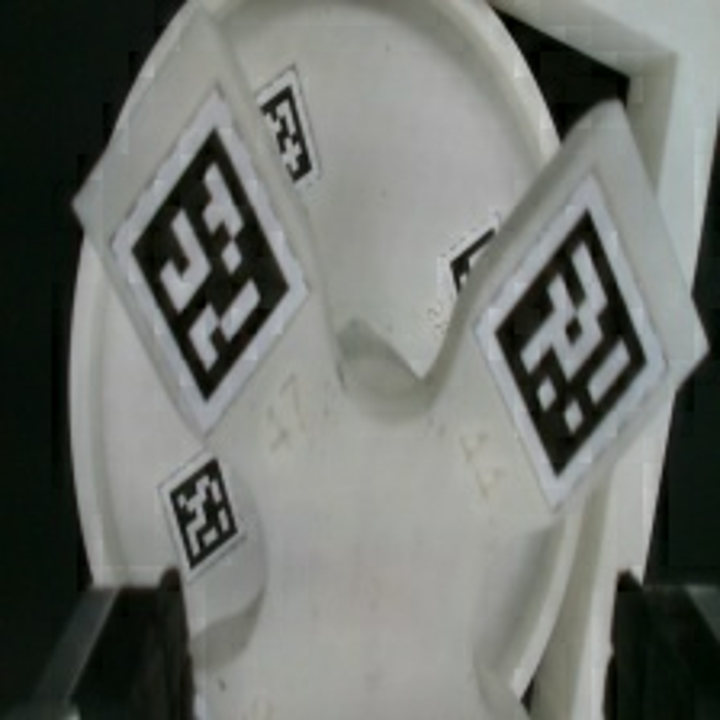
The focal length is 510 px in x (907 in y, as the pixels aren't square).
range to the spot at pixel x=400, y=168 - 21 cm
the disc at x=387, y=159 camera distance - 21 cm
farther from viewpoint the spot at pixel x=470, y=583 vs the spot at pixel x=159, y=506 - the spot at pixel x=159, y=506
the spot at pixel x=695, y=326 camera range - 9 cm
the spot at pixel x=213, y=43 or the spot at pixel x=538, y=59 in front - the spot at pixel x=213, y=43
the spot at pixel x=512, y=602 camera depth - 22 cm
